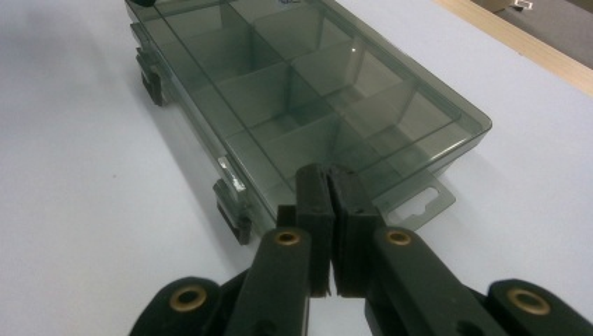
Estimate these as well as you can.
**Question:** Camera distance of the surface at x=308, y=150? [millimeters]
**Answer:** approx. 151 millimeters

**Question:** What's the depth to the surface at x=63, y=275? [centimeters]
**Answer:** approx. 14.3 centimeters

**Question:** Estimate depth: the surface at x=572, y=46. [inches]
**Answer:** approx. 63.5 inches

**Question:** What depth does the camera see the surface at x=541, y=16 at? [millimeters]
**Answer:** approx. 1781 millimeters

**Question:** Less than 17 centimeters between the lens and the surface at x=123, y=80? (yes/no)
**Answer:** no

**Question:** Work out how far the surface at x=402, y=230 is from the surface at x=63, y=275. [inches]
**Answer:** approx. 6.2 inches

